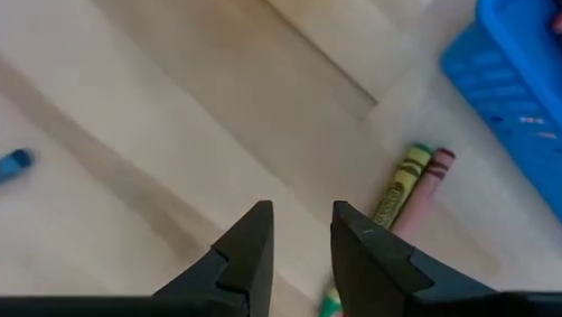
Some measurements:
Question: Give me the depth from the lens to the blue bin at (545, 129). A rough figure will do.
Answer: 128 mm

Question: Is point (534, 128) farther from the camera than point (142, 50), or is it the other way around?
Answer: point (142, 50)

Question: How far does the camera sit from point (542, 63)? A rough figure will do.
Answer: 169 mm

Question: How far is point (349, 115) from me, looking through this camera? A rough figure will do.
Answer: 166 mm

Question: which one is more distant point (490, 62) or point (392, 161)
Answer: point (392, 161)

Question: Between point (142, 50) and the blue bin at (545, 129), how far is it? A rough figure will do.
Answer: 161 mm

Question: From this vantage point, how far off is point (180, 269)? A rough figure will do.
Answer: 162 mm

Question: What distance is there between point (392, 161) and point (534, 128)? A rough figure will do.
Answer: 55 mm

